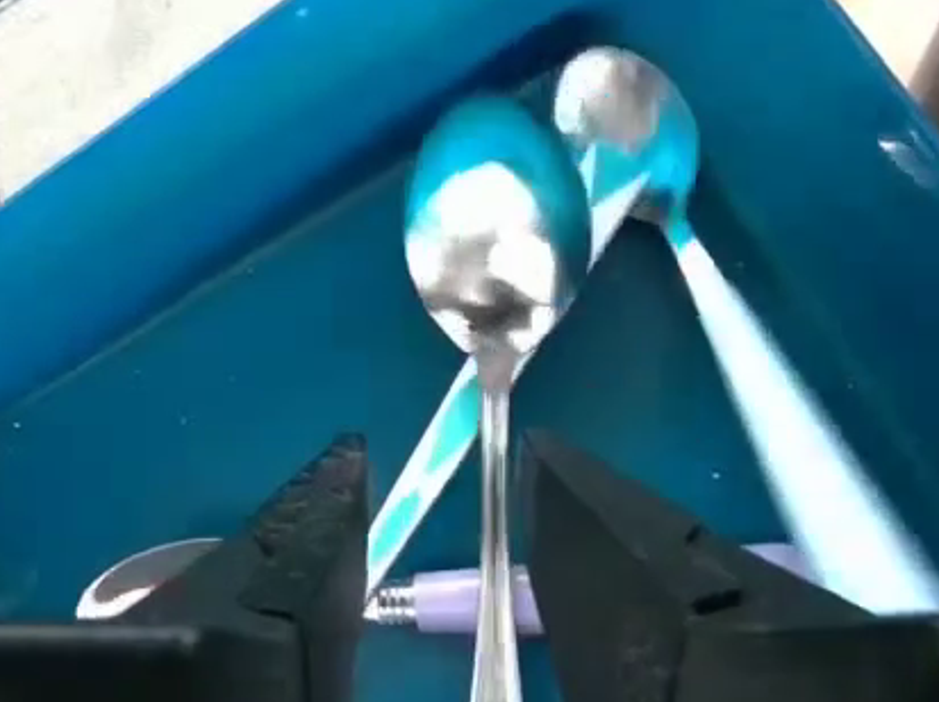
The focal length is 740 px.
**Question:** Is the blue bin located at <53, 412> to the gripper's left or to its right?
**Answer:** left

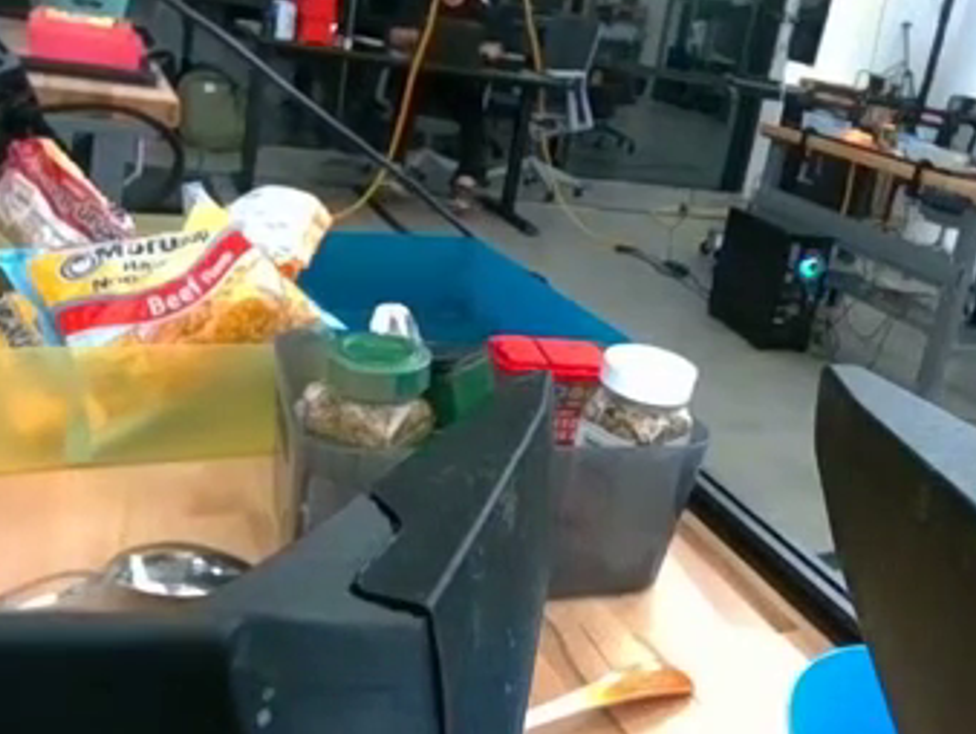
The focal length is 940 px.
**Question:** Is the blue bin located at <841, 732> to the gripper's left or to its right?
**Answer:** right

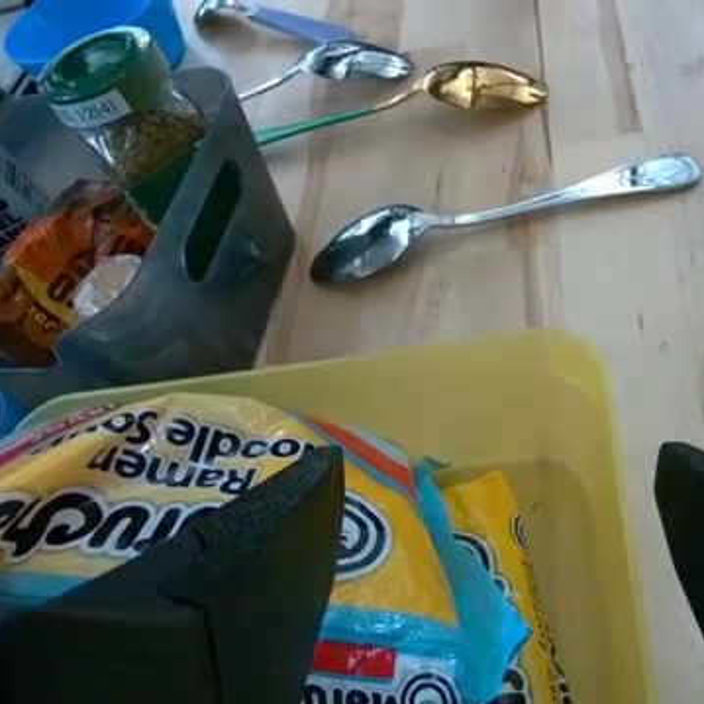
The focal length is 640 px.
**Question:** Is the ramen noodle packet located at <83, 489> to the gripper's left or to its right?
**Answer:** left

